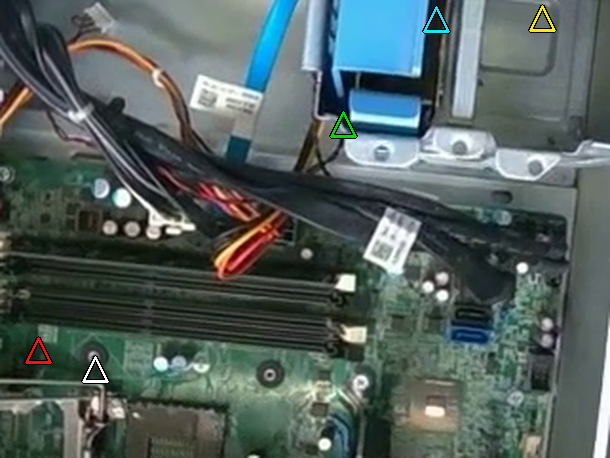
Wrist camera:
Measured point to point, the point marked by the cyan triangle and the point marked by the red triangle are two hundred thirty-nine millimetres apart.
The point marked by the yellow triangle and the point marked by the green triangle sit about one hundred seventy-eight millimetres from each other.
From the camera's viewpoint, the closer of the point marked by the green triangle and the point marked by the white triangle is the point marked by the green triangle.
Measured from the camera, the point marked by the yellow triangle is three hundred fifteen millimetres away.
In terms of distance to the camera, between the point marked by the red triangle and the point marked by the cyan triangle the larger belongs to the point marked by the red triangle.
